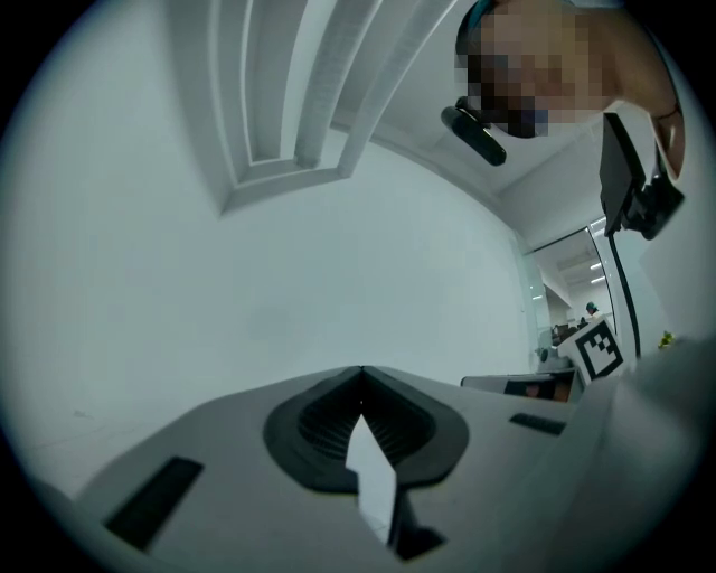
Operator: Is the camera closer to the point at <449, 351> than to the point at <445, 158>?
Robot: Yep
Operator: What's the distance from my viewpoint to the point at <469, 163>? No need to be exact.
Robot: 1987 millimeters
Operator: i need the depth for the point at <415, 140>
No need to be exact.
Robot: 1588 millimeters
